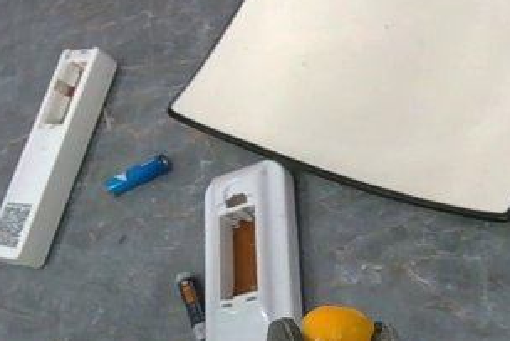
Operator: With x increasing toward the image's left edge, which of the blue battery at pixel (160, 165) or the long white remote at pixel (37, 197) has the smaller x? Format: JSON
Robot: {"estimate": "the blue battery"}
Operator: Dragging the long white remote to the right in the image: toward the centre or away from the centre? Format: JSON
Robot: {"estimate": "toward the centre"}
